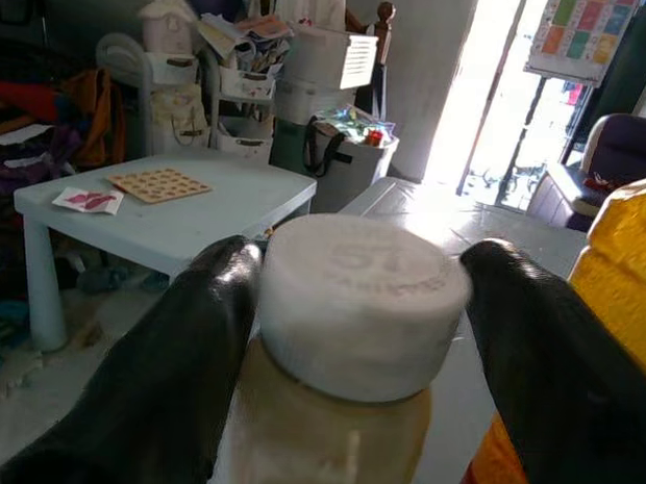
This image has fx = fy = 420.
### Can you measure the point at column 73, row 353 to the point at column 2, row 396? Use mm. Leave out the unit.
166

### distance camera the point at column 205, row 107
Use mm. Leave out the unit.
1471

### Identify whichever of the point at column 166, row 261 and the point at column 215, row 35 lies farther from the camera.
point at column 215, row 35

